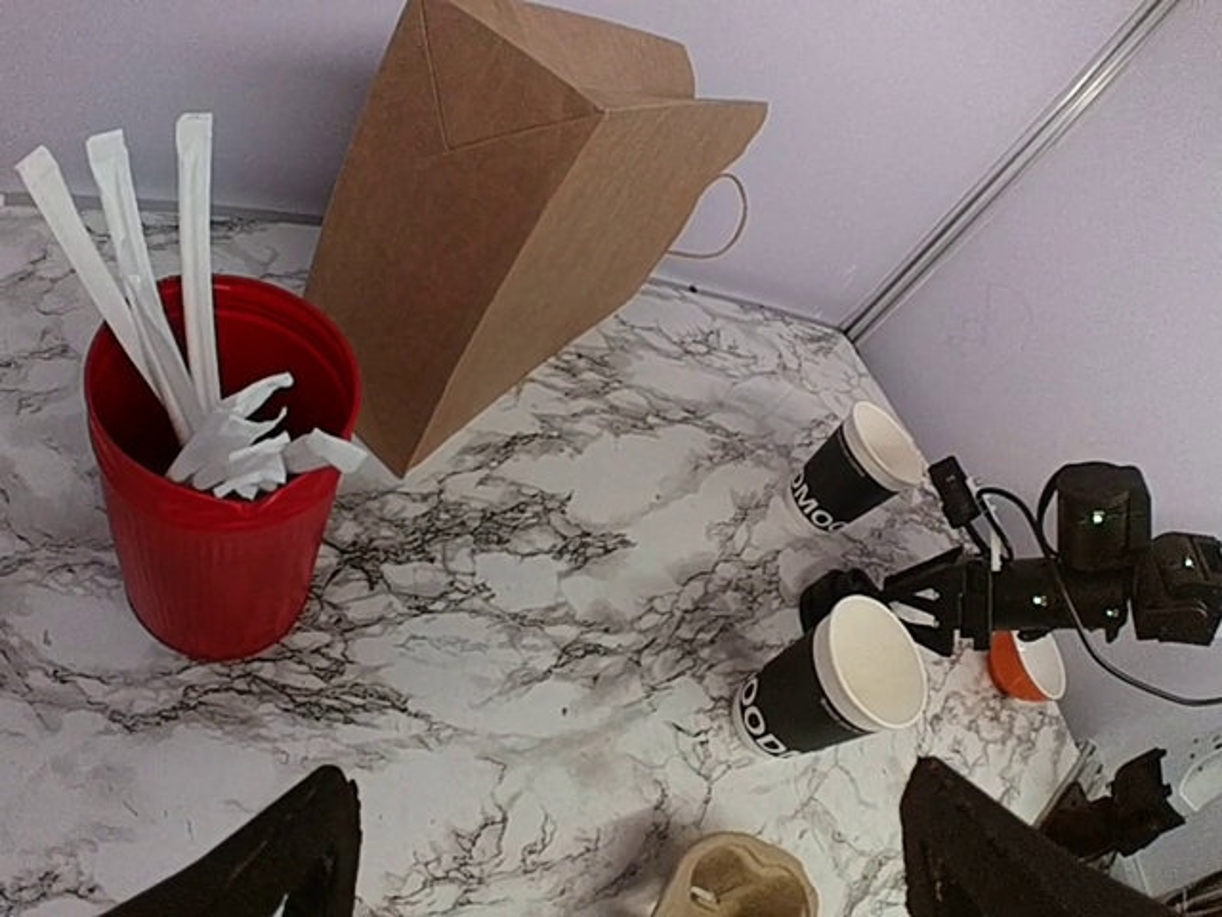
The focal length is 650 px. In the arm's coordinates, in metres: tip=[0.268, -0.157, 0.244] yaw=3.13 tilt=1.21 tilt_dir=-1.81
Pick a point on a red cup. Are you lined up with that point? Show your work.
Red cup: at (218, 572)
Where the gripper would land if lowered straight down: (371, 872)
Gap right in the picture ≈ -0.092 m
Gap up in the picture ≈ 0.085 m
Picture right, in the arm's axes = (cos(yaw), sin(yaw)) = (cos(3.13), sin(3.13)) = (-1.000, 0.012)
Picture up, in the arm's axes = (-sin(yaw), cos(yaw)) = (-0.012, -1.000)
Move = gap right × picture right + gap up × picture up = -0.092 × (-1.000, 0.012) + 0.085 × (-0.012, -1.000) = (0.091, -0.086) m
New position = tip + move = (0.268, -0.157) + (0.091, -0.086) = (0.359, -0.243) m
Length of the move = √(0.091² + (-0.086)²) = 0.125 m
Lined up (within 0.02 m)? 0.125 ≥ 0.02, so no
